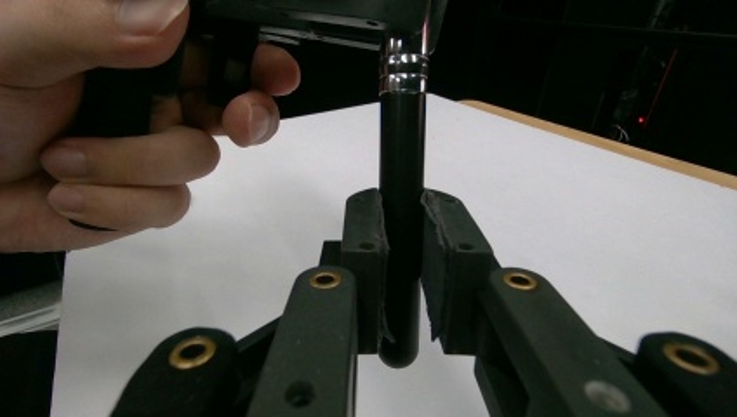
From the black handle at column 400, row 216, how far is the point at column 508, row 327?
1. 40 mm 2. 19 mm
1
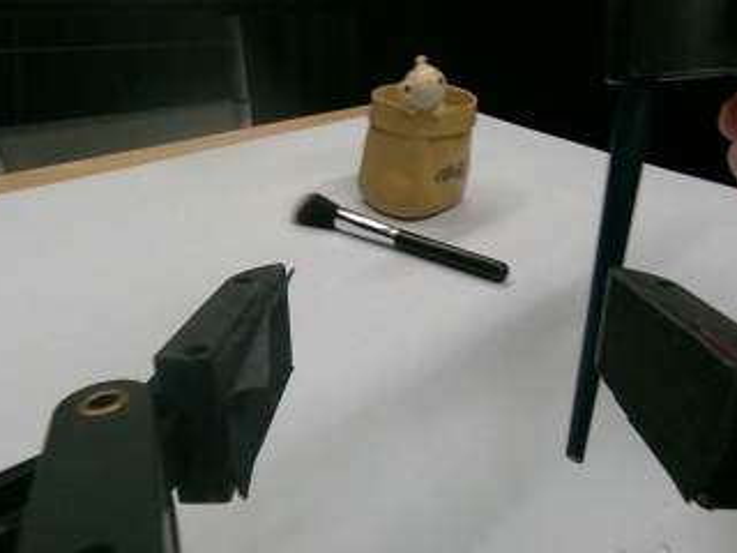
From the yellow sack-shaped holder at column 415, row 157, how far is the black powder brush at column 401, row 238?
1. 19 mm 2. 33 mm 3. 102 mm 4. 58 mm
4
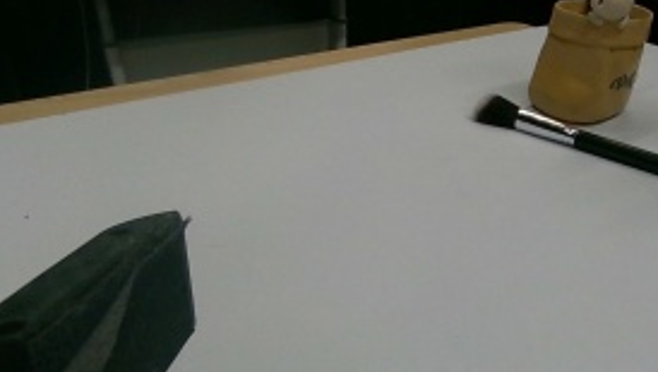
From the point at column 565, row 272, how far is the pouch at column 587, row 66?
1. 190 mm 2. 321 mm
1
